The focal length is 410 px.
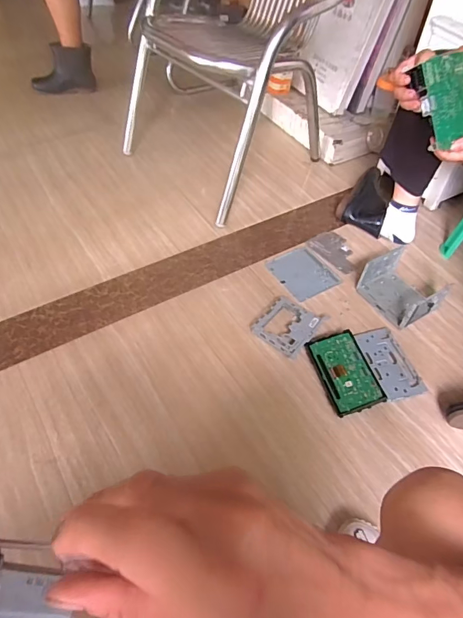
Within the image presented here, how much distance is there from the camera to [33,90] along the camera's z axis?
5.988 ft

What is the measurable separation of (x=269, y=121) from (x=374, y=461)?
4.450ft

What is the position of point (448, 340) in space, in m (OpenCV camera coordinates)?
(0.554, 0.083, 1.008)

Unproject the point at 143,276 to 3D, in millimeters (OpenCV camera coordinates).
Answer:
(-241, -85, 1158)

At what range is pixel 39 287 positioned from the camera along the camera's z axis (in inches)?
44.18

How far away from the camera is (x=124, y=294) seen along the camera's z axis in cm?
111.0

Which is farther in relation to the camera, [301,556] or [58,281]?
[58,281]

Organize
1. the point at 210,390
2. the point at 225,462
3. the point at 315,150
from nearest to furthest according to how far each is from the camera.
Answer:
1. the point at 225,462
2. the point at 210,390
3. the point at 315,150

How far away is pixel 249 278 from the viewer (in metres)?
1.14

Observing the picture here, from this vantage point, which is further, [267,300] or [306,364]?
[267,300]

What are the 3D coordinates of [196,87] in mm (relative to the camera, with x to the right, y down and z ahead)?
(-132, -866, 1726)

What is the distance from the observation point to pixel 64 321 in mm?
1041

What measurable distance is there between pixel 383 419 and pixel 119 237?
0.89 metres

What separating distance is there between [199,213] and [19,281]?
0.56 metres

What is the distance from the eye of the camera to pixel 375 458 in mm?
818

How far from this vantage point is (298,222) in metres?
1.32

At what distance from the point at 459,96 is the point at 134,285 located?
2.777 ft

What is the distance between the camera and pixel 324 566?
0.596 feet

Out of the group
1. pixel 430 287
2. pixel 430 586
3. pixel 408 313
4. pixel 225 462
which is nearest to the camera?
pixel 430 586

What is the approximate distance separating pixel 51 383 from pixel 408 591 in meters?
0.89

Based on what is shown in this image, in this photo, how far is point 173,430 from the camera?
84.8 centimetres

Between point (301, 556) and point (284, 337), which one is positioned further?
point (284, 337)

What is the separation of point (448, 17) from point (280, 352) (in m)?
0.97
